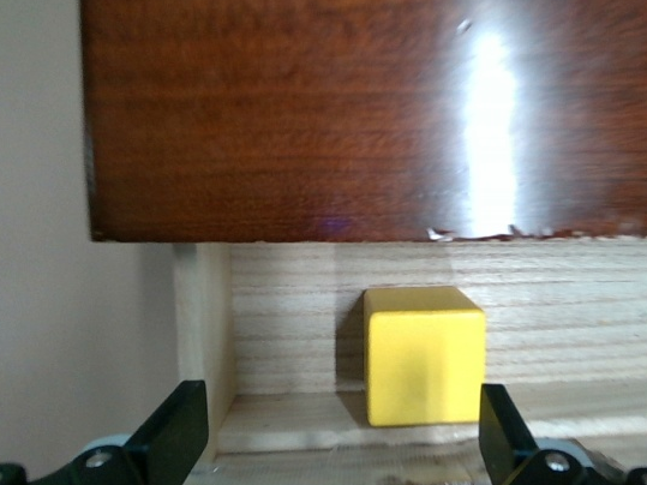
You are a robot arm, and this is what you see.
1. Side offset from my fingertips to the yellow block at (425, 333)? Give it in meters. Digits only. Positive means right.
0.03
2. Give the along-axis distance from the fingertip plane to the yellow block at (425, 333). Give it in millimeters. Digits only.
32
